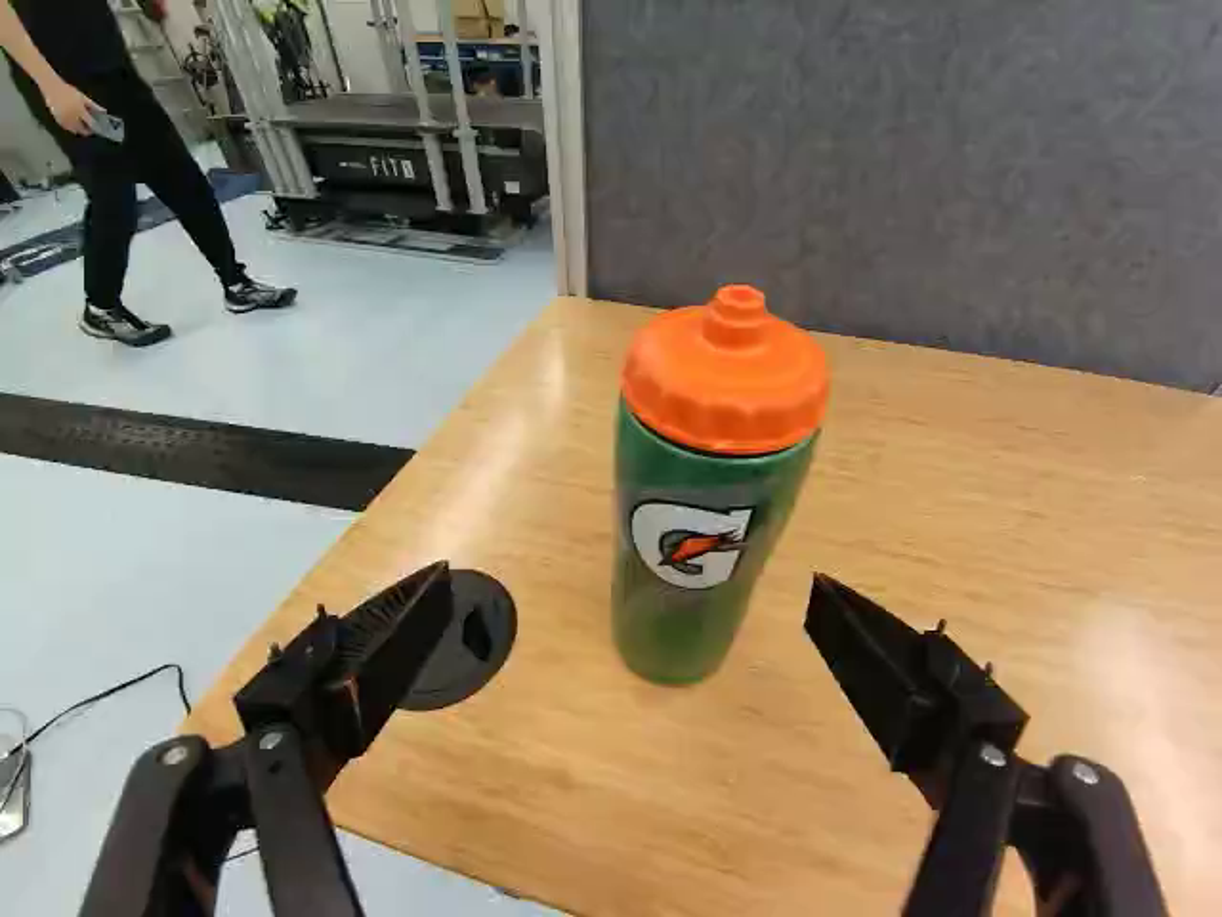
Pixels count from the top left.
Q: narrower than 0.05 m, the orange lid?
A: Nope.
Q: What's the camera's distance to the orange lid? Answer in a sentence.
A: I'd estimate 0.135 m.
